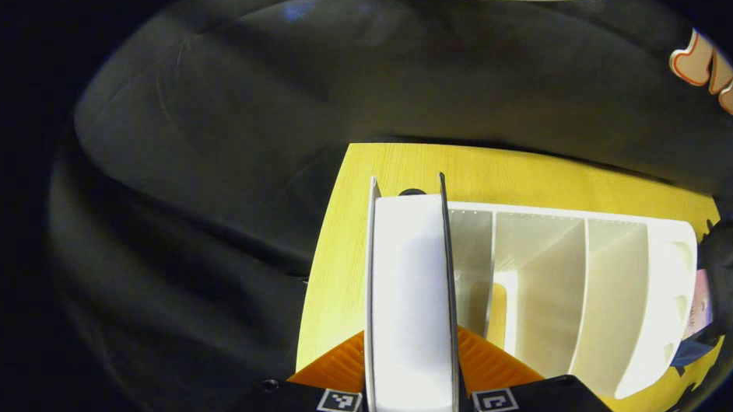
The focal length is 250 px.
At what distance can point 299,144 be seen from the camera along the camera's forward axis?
40.9 cm

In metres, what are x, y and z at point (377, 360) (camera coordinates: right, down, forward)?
(0.001, 0.078, 0.092)

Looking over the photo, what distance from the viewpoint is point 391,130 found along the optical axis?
0.40 metres

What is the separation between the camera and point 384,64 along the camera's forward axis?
25.6cm

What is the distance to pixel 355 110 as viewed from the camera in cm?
35.1

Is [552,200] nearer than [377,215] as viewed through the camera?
No

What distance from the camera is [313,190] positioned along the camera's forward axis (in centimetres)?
49.8

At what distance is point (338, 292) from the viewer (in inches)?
12.69

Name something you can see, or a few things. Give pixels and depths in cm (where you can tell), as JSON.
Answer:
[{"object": "white book", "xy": [413, 329], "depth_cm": 9.9}, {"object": "yellow counter", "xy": [341, 267], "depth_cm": 34.2}, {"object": "white bookshelf", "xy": [586, 290]}]

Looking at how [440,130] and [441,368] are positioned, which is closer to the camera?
[441,368]

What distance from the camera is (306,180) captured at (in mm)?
482

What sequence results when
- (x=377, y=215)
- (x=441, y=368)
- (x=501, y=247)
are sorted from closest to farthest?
(x=441, y=368)
(x=377, y=215)
(x=501, y=247)

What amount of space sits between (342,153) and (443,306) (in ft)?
1.37

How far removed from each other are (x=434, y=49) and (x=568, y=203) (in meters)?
0.34

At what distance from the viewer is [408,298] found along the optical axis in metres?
0.11

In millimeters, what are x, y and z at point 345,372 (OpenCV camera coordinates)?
(-14, 81, 85)

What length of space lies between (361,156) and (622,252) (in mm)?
430

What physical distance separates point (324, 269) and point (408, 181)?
0.20 metres
